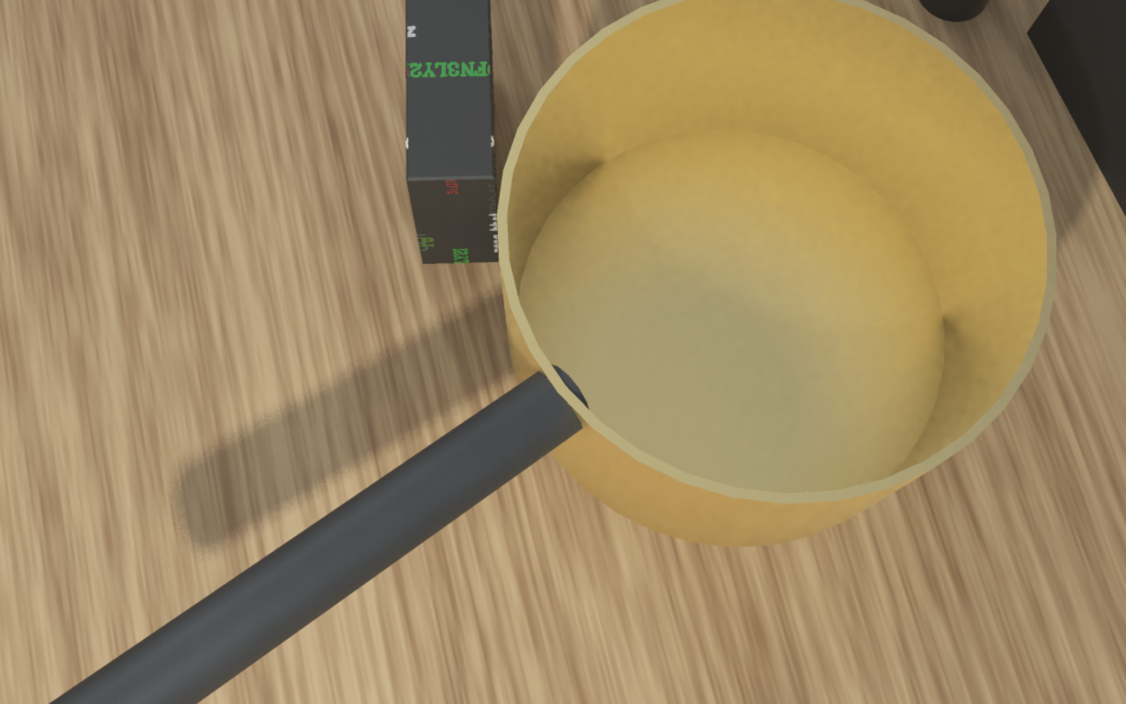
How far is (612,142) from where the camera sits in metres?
0.482

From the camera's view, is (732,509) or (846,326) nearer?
(732,509)

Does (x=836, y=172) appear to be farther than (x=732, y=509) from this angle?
Yes

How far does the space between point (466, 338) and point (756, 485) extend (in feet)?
0.387

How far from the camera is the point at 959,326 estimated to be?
1.517 feet

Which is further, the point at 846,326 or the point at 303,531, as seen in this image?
the point at 846,326

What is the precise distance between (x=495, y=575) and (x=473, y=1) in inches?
7.74

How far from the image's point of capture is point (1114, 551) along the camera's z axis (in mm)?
460

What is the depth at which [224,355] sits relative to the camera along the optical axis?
47.1cm

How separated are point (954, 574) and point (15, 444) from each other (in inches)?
13.24

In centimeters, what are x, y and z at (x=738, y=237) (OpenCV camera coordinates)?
(6.6, -4.3, 48.7)

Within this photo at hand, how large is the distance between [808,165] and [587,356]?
116 millimetres

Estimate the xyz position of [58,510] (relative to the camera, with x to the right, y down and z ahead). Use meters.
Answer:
(-0.177, 0.056, 0.452)

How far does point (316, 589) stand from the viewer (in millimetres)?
339

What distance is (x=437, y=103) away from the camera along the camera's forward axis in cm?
42.2

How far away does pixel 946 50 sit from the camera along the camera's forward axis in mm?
410

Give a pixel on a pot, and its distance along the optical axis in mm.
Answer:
(705,304), 479 mm

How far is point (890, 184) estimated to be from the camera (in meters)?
0.484
